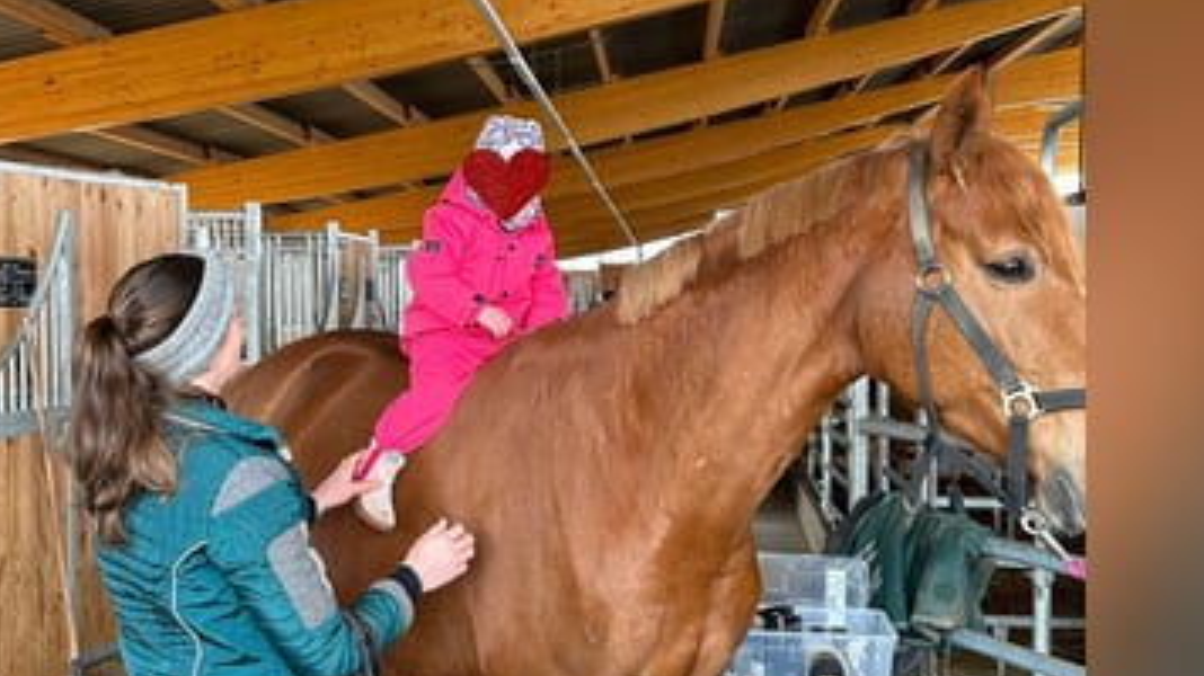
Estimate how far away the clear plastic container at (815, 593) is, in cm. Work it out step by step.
Edges: (760, 588), (871, 588)
Real size ≈ 30.8 cm
Size in the image = 871 - 760 = 111 px
Focal length ≈ 1250 px
Depth = focal length · real size / size in the image = 1250 · 30.8 / 111 = 346.8 cm
